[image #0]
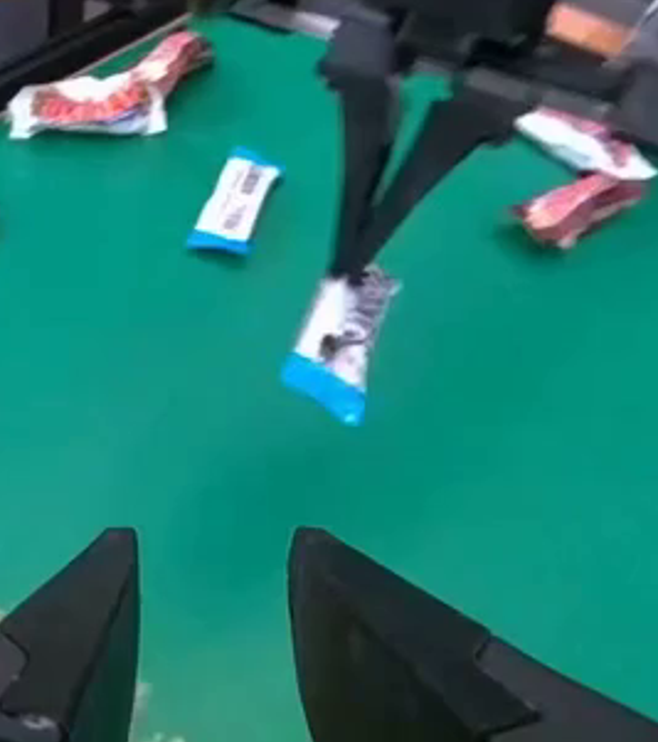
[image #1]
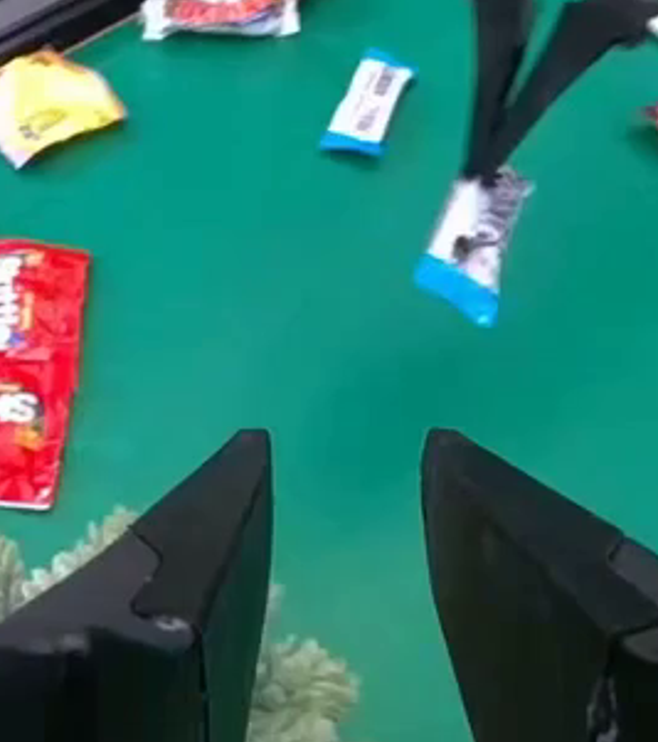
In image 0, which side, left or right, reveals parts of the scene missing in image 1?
right
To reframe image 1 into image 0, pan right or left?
right
